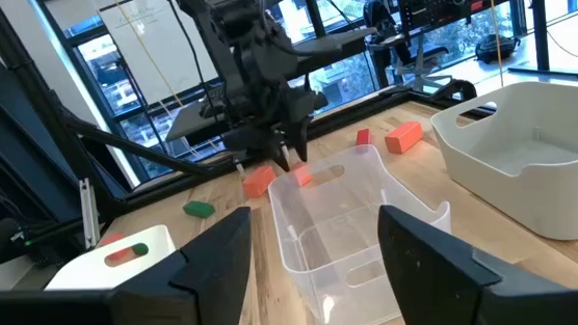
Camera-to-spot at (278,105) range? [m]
around 0.52 meters

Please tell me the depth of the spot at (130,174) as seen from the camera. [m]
around 3.18 meters

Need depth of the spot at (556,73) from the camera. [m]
around 2.90 meters

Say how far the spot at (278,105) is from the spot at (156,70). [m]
around 3.17 meters

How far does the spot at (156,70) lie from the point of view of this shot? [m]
around 3.30 meters

